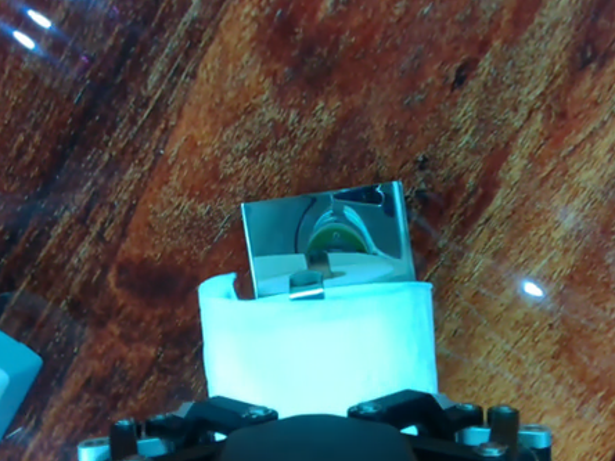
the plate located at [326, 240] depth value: 38 cm
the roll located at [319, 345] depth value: 28 cm
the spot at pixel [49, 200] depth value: 40 cm
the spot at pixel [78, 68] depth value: 40 cm
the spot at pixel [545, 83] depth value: 36 cm
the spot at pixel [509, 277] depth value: 37 cm
